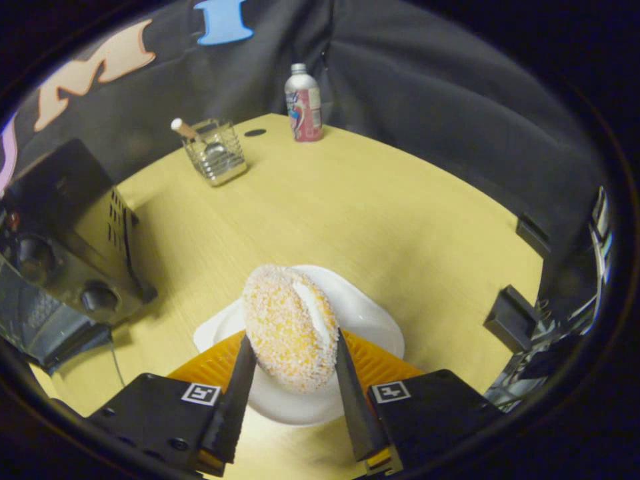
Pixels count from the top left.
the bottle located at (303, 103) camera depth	31.9cm
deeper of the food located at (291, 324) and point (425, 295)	point (425, 295)
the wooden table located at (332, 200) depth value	27.7cm
